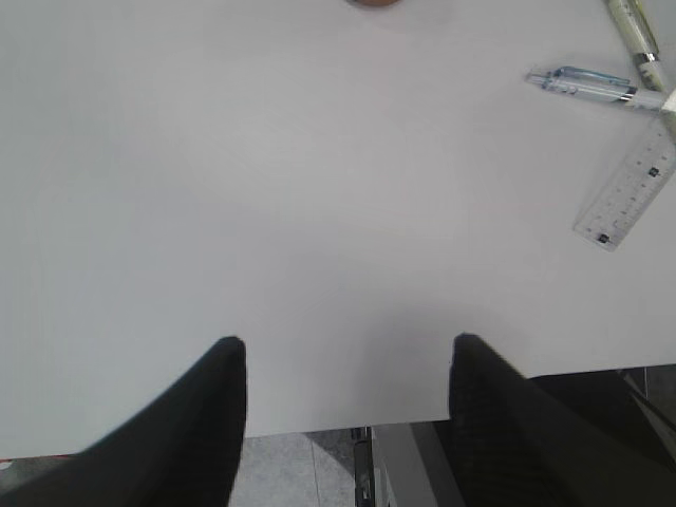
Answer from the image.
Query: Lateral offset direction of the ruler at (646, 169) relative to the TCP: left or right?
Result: Right!
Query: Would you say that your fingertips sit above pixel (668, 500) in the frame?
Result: Yes.
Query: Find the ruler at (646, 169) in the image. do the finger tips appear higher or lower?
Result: In the image, the finger tips appear lower than the ruler at (646, 169).
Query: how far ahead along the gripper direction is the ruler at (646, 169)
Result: That'd be 23 cm.
